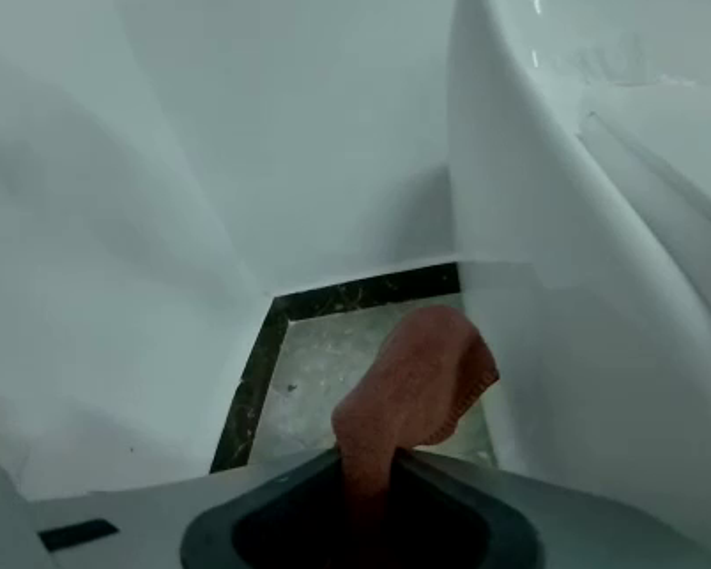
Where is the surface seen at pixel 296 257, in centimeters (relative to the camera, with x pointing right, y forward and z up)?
(-14.5, 65.0, 6.8)

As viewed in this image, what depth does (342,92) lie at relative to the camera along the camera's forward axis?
1.431 ft

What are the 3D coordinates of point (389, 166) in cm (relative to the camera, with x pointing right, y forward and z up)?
(6.5, 50.7, 23.2)

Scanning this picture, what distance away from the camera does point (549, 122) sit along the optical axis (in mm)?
79

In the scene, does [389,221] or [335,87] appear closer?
[335,87]

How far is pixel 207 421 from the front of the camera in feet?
1.358

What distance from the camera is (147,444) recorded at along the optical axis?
0.985 ft

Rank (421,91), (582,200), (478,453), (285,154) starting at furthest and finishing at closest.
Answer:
(285,154) > (421,91) > (478,453) > (582,200)

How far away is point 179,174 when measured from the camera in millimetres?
496

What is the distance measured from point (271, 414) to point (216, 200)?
49.7 centimetres

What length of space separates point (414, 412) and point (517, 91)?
0.478 ft

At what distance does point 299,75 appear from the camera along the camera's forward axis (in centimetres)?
42.2

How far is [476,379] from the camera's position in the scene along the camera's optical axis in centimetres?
10.8

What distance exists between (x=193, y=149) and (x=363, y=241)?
1.393ft

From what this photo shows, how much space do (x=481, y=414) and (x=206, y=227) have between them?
2.195ft

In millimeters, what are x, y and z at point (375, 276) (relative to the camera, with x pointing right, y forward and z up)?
(49, 650, 20)

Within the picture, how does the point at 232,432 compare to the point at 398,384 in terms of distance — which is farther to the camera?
the point at 232,432

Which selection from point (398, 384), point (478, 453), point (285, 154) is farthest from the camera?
point (285, 154)

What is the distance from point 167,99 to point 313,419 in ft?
2.382

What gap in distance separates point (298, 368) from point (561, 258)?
24.22 inches

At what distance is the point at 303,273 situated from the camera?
676mm

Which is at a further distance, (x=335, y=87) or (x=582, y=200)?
(x=335, y=87)

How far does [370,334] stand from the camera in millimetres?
632
